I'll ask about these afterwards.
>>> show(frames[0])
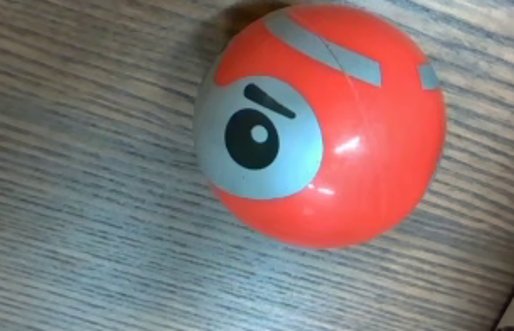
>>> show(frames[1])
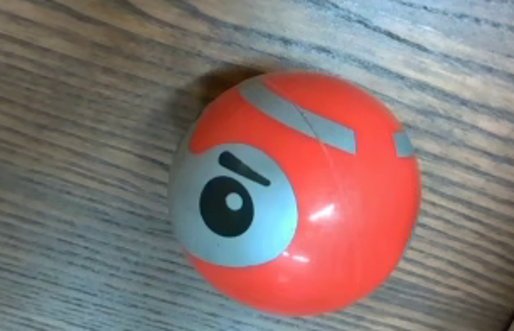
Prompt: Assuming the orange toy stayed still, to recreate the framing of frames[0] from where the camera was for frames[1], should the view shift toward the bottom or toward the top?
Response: toward the bottom

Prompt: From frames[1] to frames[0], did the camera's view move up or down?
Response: down

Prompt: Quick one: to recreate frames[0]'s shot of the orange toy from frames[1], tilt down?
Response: yes

